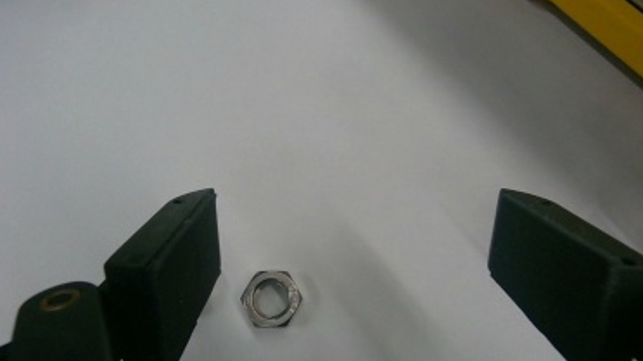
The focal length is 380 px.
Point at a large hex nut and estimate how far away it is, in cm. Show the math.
Position in the image: (272, 277)
Opposite edges: (241, 299), (301, 299)
Size in pixels = 301 - 241 = 60 px
Physical size ≈ 2.3 cm
Depth = focal length · physical size / size in pixels = 380 · 2.3 / 60 = 14.6 cm
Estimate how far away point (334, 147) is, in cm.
17.6
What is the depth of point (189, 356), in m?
0.144
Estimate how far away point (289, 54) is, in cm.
19.4
